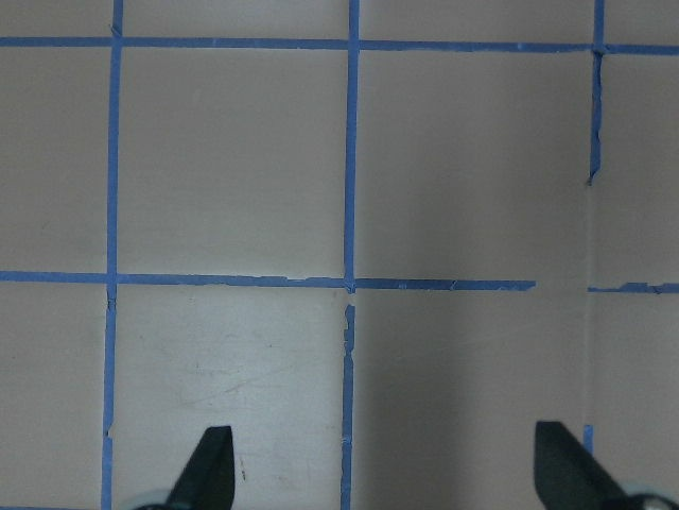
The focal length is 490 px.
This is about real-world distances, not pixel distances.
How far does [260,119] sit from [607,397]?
44.7cm

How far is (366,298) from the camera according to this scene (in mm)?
495

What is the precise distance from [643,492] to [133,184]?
0.600 metres

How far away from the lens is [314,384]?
495 mm

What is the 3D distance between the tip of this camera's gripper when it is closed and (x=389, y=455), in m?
0.364

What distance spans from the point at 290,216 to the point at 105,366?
240 mm

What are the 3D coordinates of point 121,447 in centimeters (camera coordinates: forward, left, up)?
(49.6, 22.3, -19.2)

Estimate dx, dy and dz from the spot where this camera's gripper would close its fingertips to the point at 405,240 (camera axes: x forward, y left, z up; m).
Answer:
(0.334, -0.051, 0.074)

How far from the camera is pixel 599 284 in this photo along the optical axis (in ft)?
1.618

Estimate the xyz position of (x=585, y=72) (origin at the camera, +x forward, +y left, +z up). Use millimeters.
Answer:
(494, -244, 185)

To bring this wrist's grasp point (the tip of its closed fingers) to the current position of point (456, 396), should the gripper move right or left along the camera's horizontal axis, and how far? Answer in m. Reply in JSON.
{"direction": "right", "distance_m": 0.102}

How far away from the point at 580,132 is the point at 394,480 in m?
0.397

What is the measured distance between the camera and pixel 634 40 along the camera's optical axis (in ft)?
1.620

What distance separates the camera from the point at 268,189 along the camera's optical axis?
496 millimetres

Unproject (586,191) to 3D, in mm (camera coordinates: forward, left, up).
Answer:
(494, -245, 65)

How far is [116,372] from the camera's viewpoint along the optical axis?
49.6cm

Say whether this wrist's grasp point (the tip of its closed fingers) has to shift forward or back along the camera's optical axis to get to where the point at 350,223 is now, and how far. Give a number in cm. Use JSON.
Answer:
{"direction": "forward", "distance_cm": 33.5}

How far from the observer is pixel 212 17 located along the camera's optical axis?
497 mm

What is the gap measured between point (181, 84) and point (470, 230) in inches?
12.83

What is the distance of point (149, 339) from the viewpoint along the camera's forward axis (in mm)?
496

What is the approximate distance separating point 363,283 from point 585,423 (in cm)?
26.3

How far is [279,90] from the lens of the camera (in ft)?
1.628
